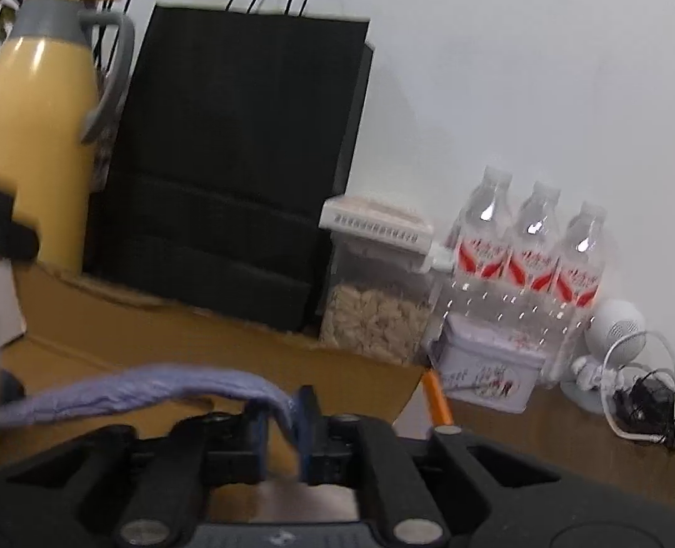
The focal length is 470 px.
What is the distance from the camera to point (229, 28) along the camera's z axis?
1.405ft

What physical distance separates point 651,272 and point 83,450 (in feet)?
2.101

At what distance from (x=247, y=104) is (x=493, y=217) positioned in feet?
0.954

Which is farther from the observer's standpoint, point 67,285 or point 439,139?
point 439,139

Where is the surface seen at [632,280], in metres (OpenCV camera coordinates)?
(0.388, 0.006, 0.518)

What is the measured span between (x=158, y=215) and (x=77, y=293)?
7.32 inches

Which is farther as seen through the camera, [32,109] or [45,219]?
[45,219]

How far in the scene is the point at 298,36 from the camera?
0.413 meters

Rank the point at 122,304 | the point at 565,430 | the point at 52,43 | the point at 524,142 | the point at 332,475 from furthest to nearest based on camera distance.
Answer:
1. the point at 524,142
2. the point at 565,430
3. the point at 52,43
4. the point at 122,304
5. the point at 332,475

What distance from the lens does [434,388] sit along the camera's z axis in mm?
265

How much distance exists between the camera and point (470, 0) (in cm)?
47.8

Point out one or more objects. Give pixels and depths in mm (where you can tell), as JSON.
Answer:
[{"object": "purple woven cloth pouch", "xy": [145, 395]}, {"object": "box", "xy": [170, 329], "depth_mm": 297}]

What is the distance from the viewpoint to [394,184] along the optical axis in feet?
1.776

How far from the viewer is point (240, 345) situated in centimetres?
29.6

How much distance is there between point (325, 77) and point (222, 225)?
180 millimetres

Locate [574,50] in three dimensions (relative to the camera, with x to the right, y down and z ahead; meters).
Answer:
(0.300, -0.274, 0.472)

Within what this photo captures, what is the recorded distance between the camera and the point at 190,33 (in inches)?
17.16

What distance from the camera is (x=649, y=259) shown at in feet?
1.670
